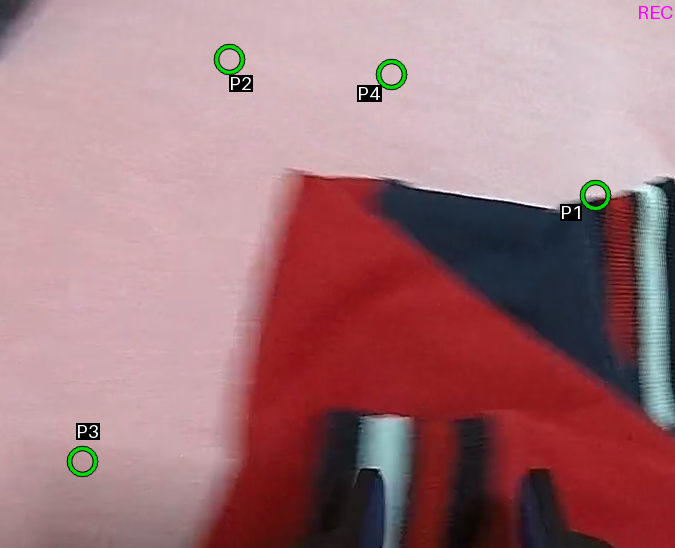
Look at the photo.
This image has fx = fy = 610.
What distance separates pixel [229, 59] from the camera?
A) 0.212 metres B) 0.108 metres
A
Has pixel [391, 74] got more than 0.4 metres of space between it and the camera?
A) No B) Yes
A
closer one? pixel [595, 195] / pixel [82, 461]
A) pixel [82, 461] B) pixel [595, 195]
A
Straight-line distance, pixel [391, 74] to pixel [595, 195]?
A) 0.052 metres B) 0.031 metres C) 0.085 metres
C
